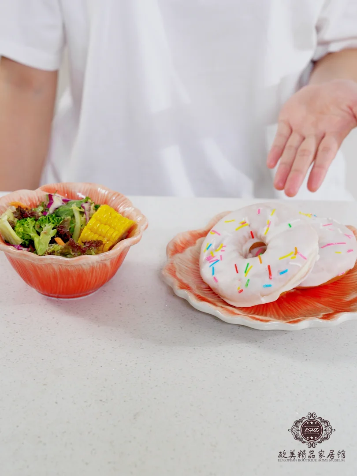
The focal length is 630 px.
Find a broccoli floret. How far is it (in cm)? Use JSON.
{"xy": [33, 235], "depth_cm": 49.6}
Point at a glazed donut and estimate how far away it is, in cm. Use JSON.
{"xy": [263, 266], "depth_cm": 48.9}
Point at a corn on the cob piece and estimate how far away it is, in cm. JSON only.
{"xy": [105, 227], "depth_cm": 50.7}
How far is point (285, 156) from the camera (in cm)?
69.5
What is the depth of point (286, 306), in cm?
50.2
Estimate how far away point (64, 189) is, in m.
0.577
